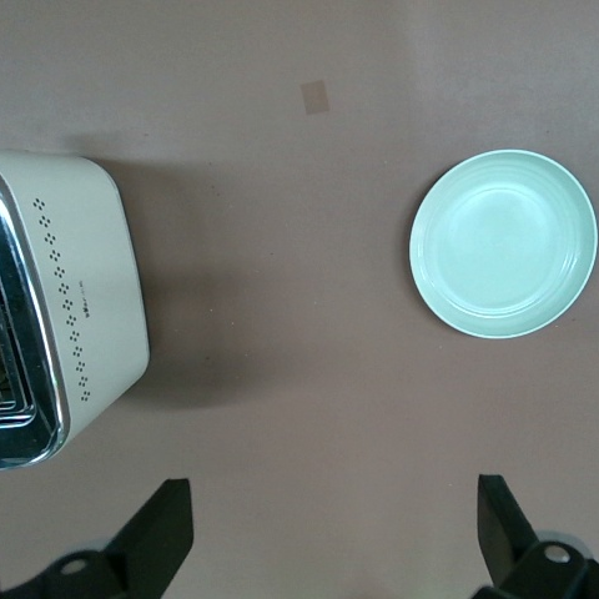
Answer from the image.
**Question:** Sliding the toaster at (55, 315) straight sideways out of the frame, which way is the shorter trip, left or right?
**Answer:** left

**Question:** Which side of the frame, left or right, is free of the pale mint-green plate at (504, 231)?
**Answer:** left

